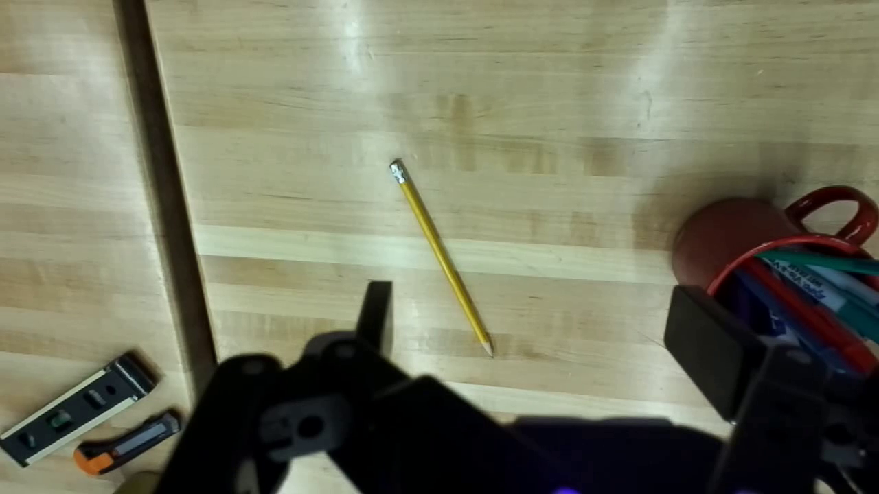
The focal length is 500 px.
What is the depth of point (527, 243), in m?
0.37
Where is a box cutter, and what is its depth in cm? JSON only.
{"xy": [127, 442], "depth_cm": 50.8}
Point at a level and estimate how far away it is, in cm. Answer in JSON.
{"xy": [76, 412], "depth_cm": 49.3}
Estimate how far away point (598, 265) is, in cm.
36.8
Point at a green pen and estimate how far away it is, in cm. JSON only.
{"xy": [813, 262], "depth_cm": 27.5}
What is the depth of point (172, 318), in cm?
44.8
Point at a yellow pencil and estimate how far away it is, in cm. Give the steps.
Position in the image: (446, 261)
Opposite edges: (393, 160), (493, 355)
Size in pixels = √((493 - 393)² + (355 - 160)²) = 219 px
Physical size ≈ 17.5 cm
Distance from the camera = focal length · physical size / size in pixels = 500 · 17.5 / 219 = 40.0 cm
